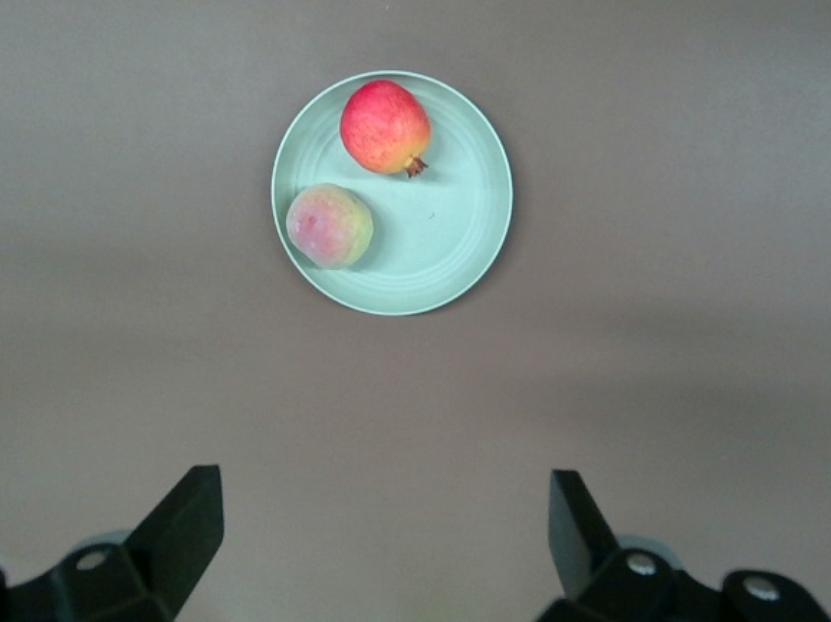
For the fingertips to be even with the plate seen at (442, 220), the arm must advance 0.386 meters.
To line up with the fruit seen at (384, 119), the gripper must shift left.
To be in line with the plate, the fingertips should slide 0.028 meters to the right.
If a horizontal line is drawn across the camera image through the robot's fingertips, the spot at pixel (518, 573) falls below it.
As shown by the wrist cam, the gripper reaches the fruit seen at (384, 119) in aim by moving up.
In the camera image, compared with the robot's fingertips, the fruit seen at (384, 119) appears higher.
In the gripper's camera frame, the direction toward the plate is up.
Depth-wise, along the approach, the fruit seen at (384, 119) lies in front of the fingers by 0.312 meters.
